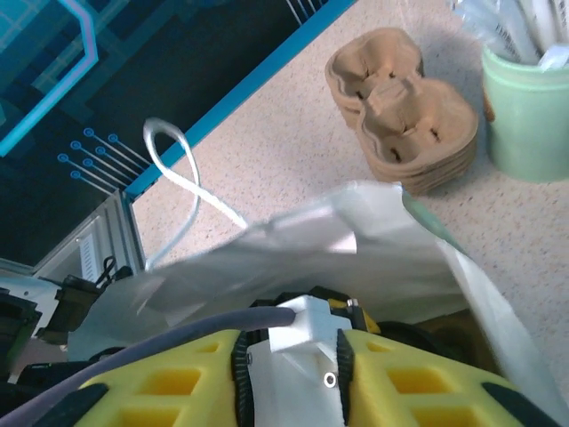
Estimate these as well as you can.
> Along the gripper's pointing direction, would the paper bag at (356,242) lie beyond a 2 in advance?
yes
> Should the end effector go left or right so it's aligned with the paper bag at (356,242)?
right
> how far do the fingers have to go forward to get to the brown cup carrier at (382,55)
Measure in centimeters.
42.0 cm
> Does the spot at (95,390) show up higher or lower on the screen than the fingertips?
lower
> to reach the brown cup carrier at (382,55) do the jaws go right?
yes
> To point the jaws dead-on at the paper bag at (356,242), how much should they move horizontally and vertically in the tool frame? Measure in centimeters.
3.5 cm right and 2.0 cm down
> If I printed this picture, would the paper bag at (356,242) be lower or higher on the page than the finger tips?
higher
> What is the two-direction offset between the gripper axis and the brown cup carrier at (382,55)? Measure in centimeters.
12.1 cm right and 6.2 cm up
